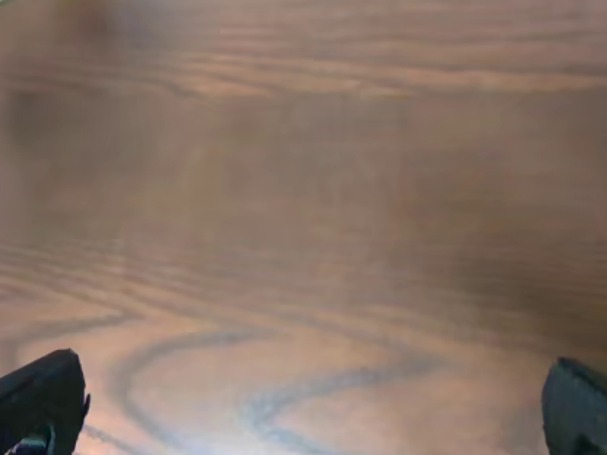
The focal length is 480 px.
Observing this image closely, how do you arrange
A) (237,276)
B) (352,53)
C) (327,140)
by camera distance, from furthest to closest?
(352,53), (327,140), (237,276)

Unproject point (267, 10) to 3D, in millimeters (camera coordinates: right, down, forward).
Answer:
(-30, -186, 402)

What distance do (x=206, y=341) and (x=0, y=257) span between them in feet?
0.642

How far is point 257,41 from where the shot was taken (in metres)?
0.391

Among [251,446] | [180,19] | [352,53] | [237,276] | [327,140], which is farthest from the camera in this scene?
[180,19]

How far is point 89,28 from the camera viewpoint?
45.6 cm

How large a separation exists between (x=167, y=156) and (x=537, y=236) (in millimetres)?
266

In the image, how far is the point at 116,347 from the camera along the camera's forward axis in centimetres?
31.2

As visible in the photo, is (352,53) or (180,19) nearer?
(352,53)

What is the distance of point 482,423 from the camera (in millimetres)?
240

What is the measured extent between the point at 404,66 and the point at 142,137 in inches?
8.36

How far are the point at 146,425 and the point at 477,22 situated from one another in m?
0.354

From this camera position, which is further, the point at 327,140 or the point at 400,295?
the point at 327,140

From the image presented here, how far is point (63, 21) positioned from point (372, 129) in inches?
13.87

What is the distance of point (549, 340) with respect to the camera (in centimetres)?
24.8

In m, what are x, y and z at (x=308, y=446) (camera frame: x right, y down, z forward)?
(0.003, 0.119, 0.258)

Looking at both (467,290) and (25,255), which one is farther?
(25,255)

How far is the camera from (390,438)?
24.9cm

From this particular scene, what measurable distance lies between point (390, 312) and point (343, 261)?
0.043 meters

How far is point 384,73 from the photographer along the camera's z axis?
0.345 m

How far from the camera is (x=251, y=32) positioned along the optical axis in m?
0.397

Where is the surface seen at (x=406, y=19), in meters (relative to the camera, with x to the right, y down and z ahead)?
(0.079, -0.160, 0.360)

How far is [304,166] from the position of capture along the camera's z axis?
0.331 meters
